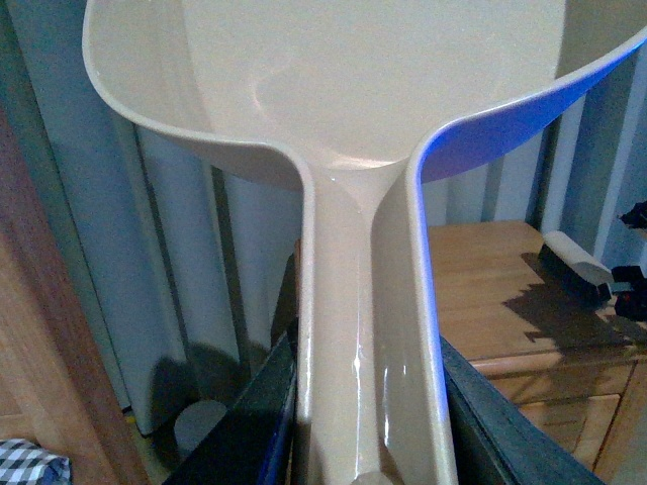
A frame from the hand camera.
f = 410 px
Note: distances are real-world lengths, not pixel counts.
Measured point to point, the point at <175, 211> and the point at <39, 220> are 41.0 cm apart.
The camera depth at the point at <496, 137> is 10.4 cm.
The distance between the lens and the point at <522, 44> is 17.0 cm.
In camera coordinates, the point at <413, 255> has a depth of 8.1 cm.
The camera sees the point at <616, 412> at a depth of 57.3 cm.
